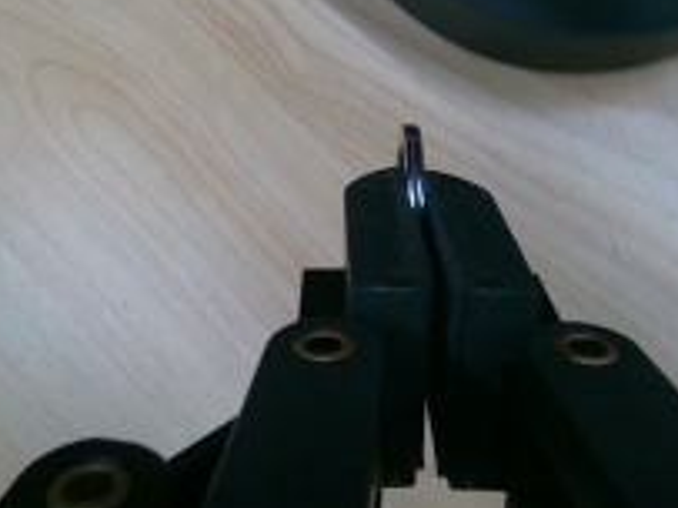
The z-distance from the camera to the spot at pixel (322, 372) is 7.1 cm.
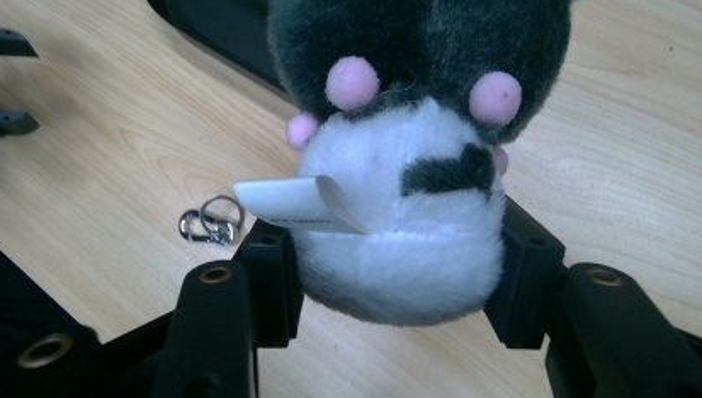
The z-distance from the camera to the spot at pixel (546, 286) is 7.3 cm.
